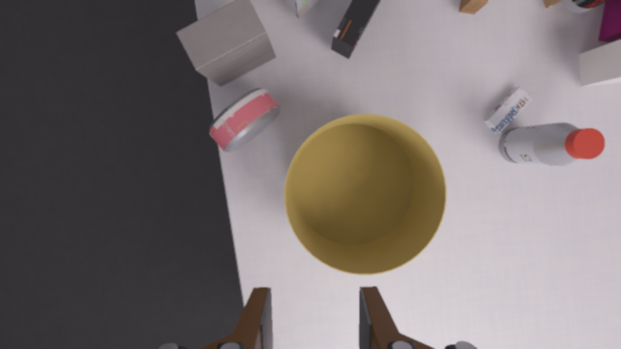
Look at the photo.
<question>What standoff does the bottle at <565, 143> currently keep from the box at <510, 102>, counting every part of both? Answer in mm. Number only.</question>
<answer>7</answer>
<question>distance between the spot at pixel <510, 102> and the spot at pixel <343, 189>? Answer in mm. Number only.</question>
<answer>236</answer>
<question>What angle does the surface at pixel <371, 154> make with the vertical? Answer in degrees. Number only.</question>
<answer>90</answer>
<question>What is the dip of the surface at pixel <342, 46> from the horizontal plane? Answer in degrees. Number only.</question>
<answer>89</answer>
